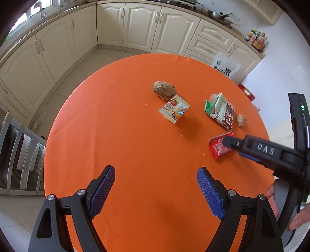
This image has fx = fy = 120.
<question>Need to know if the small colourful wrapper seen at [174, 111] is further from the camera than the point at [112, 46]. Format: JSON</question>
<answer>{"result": false}</answer>
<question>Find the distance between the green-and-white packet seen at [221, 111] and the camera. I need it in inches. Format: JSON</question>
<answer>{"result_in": 10.1}</answer>
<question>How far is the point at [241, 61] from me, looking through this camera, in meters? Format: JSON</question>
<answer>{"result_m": 1.084}</answer>
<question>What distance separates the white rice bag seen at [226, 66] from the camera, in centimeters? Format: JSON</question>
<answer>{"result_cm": 119.8}</answer>
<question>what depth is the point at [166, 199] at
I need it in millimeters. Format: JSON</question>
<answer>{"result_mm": 185}</answer>
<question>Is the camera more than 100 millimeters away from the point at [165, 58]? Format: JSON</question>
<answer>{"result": true}</answer>
